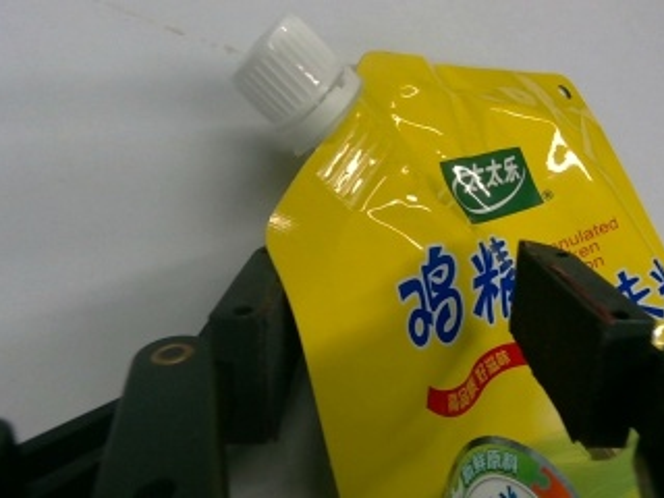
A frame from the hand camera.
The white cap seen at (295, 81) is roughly 24 millimetres across.
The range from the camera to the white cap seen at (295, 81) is 97 millimetres.
